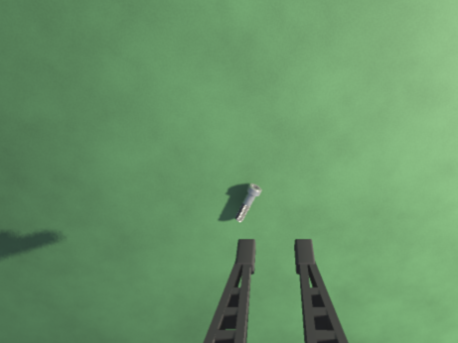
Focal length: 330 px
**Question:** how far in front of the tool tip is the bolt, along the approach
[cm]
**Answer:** Approximately 6.0 centimeters

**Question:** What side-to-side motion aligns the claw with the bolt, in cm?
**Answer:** Left by 1.7 centimeters

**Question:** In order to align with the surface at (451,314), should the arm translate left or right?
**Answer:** Right

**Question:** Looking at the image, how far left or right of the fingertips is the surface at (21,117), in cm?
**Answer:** Left by 14.8 centimeters

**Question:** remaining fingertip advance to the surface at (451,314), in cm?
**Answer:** Approximately 6.1 centimeters

